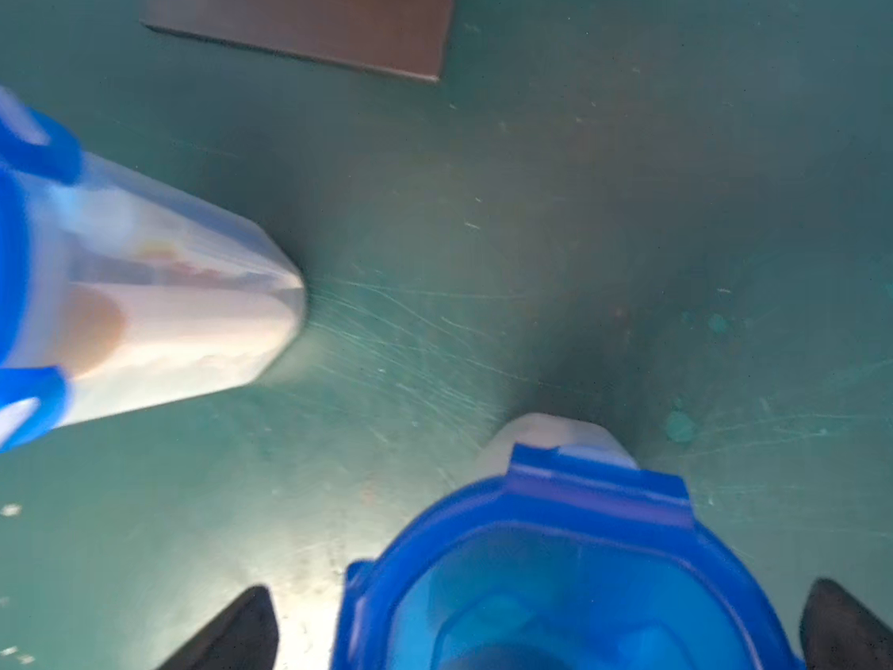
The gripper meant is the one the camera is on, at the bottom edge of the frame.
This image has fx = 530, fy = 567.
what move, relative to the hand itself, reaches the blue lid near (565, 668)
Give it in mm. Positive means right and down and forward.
[6, 2, -6]
